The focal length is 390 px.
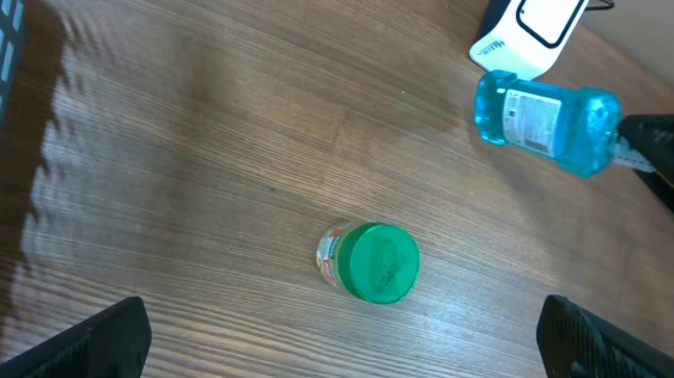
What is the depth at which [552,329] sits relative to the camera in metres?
0.09

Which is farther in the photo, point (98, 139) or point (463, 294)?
point (463, 294)

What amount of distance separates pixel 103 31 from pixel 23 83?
0.07 m

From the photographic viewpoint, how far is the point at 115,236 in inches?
12.68

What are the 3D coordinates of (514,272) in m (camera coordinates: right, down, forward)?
(0.218, 0.102, 0.474)

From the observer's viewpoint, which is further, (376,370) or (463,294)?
(463,294)

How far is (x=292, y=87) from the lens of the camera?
0.39 metres

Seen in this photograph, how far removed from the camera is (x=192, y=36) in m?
0.35

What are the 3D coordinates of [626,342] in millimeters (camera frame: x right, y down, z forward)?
(52, 28, 68)

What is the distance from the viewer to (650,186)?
292 mm

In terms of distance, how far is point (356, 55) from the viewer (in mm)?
415

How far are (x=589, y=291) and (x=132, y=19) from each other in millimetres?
625

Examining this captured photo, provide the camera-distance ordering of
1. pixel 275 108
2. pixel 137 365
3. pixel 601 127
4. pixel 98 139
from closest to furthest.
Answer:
1. pixel 137 365
2. pixel 601 127
3. pixel 98 139
4. pixel 275 108

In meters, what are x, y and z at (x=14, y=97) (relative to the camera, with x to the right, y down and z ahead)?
(-0.251, -0.071, 0.303)

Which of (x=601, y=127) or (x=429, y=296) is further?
(x=429, y=296)

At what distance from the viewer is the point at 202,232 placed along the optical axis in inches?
13.65

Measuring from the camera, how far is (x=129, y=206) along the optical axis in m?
0.33

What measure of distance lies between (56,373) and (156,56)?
33.1 centimetres

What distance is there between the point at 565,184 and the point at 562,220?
0.05 metres

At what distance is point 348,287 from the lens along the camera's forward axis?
0.32m

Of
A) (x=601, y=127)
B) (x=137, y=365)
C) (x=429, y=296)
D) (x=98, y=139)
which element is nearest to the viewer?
(x=137, y=365)

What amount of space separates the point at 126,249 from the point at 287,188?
14.7 centimetres

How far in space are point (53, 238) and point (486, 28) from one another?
1.576 ft
